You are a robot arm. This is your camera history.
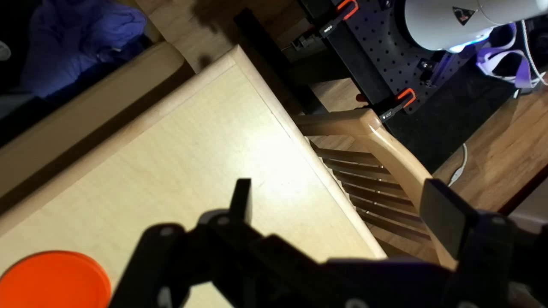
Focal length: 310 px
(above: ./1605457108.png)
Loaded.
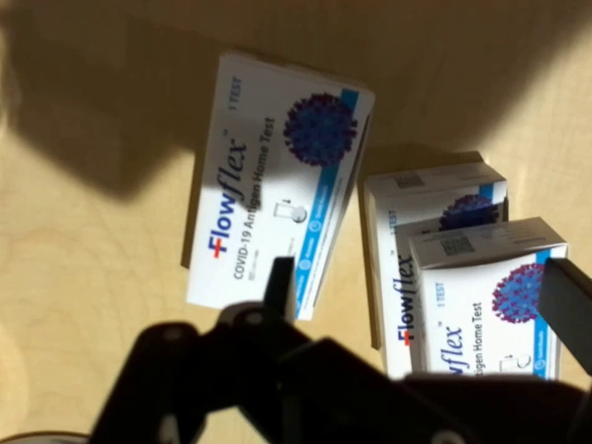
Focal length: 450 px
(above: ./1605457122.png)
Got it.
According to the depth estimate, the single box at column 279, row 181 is 8.0 in from the camera.
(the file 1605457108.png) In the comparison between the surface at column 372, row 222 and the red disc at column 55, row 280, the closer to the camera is the red disc at column 55, row 280.
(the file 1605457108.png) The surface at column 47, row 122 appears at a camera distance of 20.7 in.
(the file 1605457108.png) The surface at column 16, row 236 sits 18.5 in from the camera.
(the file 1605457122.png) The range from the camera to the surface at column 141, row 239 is 9.8 in.
